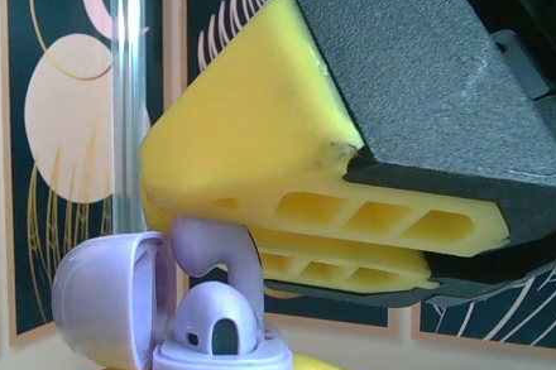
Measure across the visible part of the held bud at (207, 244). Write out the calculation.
Real size ≈ 2.0 cm
Edge pixels: (173, 221), (262, 283)
Size in the image = sqrt((262 - 173)^2 + (283 - 221)^2) = 108 px
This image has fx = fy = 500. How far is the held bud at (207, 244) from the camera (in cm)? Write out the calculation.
Distance from the camera = focal length * real size / size in the image = 500 * 2.0 / 108 = 9.3 cm
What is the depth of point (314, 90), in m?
0.07
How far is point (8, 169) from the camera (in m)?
0.62
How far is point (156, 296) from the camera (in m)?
0.09
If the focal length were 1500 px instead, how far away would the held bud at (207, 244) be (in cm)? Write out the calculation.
Distance from the camera = focal length * real size / size in the image = 1500 * 2.0 / 108 = 27.8 cm
